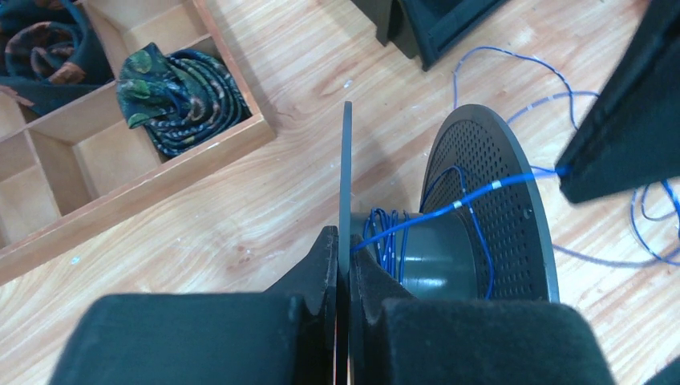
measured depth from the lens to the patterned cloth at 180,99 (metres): 0.263
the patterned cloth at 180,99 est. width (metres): 0.084
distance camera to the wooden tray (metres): 0.313
